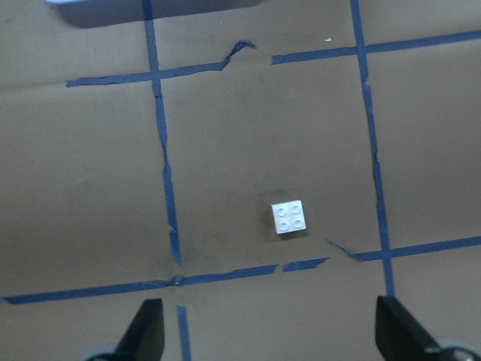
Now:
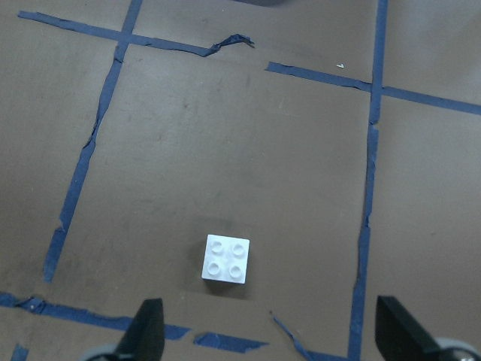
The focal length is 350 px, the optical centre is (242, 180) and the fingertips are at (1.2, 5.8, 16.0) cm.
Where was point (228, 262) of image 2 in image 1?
[291, 219]
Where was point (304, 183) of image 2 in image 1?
[325, 145]
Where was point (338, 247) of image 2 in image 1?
[360, 182]
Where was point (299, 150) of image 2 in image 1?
[315, 122]
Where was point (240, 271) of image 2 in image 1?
[300, 222]
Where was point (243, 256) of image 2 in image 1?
[299, 212]
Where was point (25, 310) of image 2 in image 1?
[172, 286]
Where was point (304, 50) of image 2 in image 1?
[296, 36]
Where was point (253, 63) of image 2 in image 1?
[260, 62]
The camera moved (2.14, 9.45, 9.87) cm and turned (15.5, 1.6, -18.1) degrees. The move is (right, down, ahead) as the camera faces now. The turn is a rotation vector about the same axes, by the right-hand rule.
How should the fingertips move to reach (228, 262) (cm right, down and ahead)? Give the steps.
In image 1: (291, 219)
Lens distortion: small
With the camera's turn undone = (291, 219) rotated by (-15.5, -1.6, 18.1) degrees = (253, 332)
Disparity in y = 332 - 262 = 70 px
Pixels from centre = 332 - 180 = 152 px
Depth = (focal length * move down - pixels from centre * move ahead) / disparity = (350 * 9.45 - 152 * 9.87) / 70 = (3307.5 - 1500.24) / 70 = 1807.26 / 70 = 25.8 cm
Right of the camera = (x - centre x) * depth / focal length = (228 - 242) * 25.8 / 350 = -1.0 cm
Down from the camera = (y - centre y) * depth / focal length = (262 - 180) * 25.8 / 350 = 6.0 cm
Offset = (right, down, depth) - fingertips = (-1.0, 6.0, 25.8) - (1.2, 5.8, 16.0) = (-2.2, 0.2, 9.8) cm
If I closed now, would that point be between the fingertips? no
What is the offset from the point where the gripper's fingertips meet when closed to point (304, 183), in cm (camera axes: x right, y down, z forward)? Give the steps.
In image 1: (325, 145)
Lens distortion: small
With the camera's turn undone = (325, 145) rotated by (-15.5, -1.6, 18.1) degrees = (308, 265)
Disparity in y = 265 - 183 = 82 px
Pixels from centre = 265 - 180 = 85 px
Depth = (focal length * move down - pixels from centre * move ahead) / disparity = (350 * 9.45 - 85 * 9.87) / 82 = (3307.5 - 838.95) / 82 = 2468.55 / 82 = 30.1 cm
Right of the camera = (x - centre x) * depth / focal length = (304 - 242) * 30.1 / 350 = 5.3 cm
Down from the camera = (y - centre y) * depth / focal length = (183 - 180) * 30.1 / 350 = 0.3 cm
Offset = (right, down, depth) - fingertips = (5.3, 0.3, 30.1) - (1.2, 5.8, 16.0) = (4.1, -5.5, 14.1) cm
If I closed now, would that point be between the fingertips? no
